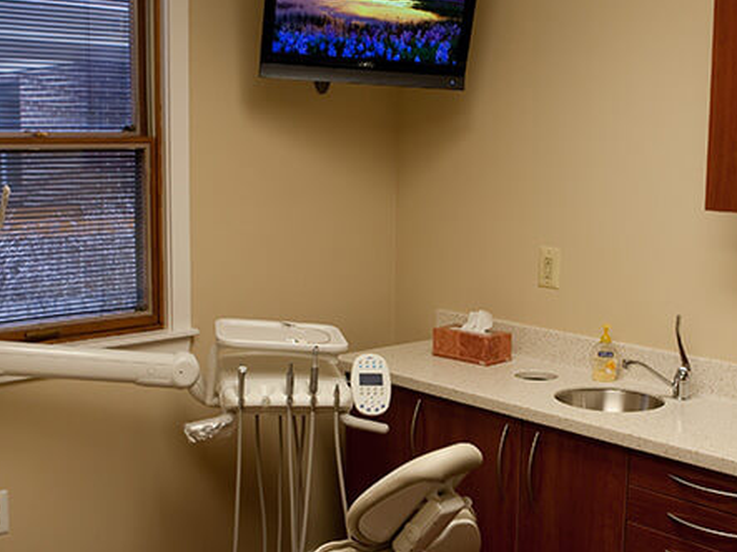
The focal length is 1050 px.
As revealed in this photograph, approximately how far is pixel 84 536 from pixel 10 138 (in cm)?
120

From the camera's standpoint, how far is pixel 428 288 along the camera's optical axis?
12.4ft

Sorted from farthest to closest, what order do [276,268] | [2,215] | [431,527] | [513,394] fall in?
1. [276,268]
2. [513,394]
3. [2,215]
4. [431,527]

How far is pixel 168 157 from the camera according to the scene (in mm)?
3199

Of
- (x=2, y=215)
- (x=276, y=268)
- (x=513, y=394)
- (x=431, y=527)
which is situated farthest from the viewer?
(x=276, y=268)

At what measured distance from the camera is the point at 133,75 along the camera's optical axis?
3187 mm

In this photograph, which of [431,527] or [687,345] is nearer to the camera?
[431,527]

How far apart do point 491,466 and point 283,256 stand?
1061 millimetres

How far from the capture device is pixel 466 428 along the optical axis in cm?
298

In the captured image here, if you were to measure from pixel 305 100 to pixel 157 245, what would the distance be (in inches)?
28.6

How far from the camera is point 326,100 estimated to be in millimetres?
3583

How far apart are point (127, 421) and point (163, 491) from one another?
11.0 inches

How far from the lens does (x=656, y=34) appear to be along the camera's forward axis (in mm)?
2993

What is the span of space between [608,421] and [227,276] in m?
1.35

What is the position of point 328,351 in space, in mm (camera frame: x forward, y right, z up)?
(2852, -109, -206)

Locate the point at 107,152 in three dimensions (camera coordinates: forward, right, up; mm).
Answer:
(3137, -785, 372)

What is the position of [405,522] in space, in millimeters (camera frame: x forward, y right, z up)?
(1822, 63, -428)

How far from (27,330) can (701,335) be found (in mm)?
1914

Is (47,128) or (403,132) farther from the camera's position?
(403,132)

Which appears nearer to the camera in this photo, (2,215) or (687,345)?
(2,215)

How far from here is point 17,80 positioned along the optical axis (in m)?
2.93

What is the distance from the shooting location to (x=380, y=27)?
3243 mm

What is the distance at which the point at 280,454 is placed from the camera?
330cm
